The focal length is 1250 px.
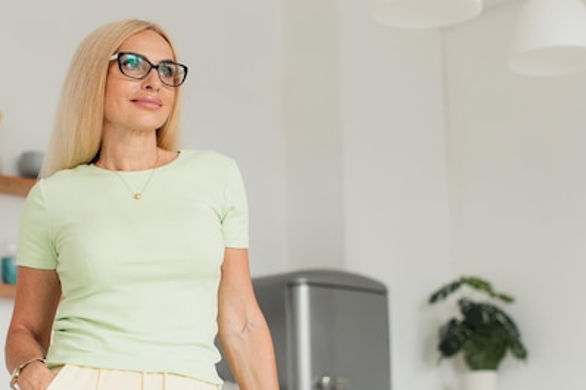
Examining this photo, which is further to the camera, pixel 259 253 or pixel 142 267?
pixel 259 253

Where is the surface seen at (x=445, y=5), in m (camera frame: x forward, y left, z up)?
(3.27, -0.39, 0.49)

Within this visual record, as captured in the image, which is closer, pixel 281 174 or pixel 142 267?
pixel 142 267

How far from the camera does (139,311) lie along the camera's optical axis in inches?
67.4

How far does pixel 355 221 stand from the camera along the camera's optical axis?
533 cm

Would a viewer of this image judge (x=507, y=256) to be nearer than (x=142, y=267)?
No

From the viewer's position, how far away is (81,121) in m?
1.89

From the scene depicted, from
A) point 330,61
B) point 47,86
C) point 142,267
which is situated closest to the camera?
point 142,267

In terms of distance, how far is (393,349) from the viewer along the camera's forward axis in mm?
5417

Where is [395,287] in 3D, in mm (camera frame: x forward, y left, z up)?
(5481, -448, -406)

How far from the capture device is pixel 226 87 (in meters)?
5.34

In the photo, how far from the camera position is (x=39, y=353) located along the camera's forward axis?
1.80 m

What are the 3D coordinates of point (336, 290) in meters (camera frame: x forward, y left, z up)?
(4.79, -0.17, -0.37)

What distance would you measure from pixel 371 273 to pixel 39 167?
1.63 metres

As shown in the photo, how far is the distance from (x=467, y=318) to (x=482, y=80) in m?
1.15

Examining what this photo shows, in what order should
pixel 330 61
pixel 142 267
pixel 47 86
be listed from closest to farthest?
pixel 142 267 → pixel 47 86 → pixel 330 61

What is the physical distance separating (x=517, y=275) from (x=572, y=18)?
2279mm

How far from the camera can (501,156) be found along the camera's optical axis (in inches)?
225

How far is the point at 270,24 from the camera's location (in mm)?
5639

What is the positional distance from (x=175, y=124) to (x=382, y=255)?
353cm

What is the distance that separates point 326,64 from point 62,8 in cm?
126

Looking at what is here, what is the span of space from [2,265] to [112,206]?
2.56m

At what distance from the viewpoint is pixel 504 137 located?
18.7 ft
